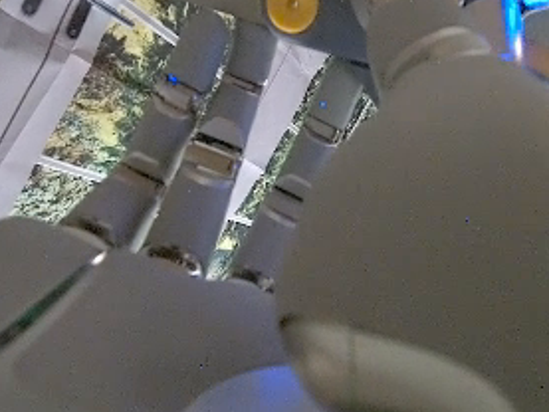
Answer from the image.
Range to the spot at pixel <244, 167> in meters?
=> 0.801 meters.
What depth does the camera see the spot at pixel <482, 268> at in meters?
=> 0.050 meters or so.
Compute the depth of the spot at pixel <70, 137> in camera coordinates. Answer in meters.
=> Looks like 0.551 meters.
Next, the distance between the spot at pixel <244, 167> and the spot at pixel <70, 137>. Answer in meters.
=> roughly 0.317 meters
